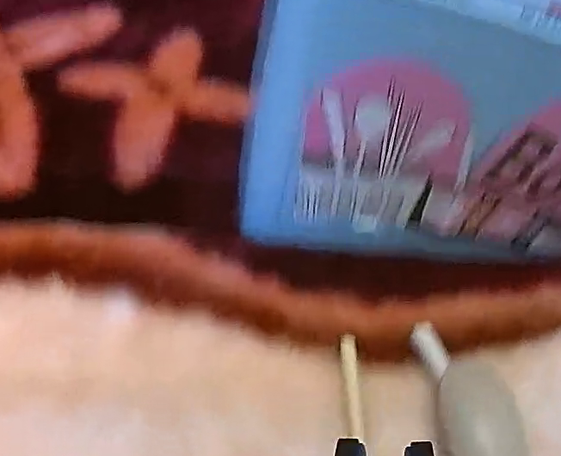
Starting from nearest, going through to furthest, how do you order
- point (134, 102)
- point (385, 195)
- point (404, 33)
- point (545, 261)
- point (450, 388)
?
point (404, 33) < point (450, 388) < point (385, 195) < point (545, 261) < point (134, 102)

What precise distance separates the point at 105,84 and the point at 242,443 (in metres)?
0.178

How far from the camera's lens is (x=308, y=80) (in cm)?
14.7

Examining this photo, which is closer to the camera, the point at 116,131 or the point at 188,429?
the point at 188,429

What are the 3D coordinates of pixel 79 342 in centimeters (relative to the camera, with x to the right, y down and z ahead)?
(-6.5, 3.3, 15.8)

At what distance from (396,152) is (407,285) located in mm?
54

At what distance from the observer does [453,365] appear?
0.162 m

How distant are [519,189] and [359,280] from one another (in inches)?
2.64

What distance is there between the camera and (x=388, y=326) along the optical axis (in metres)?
0.178

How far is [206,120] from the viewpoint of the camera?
23.4 cm

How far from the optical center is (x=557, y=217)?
19.2 cm

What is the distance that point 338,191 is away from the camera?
179mm

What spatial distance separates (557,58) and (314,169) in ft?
0.272

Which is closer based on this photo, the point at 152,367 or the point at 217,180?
the point at 152,367

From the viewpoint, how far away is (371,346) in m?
0.172

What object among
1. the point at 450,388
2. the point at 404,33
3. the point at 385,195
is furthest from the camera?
the point at 385,195

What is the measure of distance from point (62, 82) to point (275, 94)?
0.139 metres

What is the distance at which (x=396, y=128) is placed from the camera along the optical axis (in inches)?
6.17

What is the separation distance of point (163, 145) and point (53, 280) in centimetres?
7.8

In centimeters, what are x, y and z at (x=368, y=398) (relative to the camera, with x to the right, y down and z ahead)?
(2.7, 5.4, 16.0)

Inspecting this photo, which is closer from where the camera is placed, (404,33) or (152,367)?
(404,33)

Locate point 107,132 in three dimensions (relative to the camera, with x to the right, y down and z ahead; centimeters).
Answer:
(-7.7, -4.3, 22.3)

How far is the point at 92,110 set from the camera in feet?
0.748
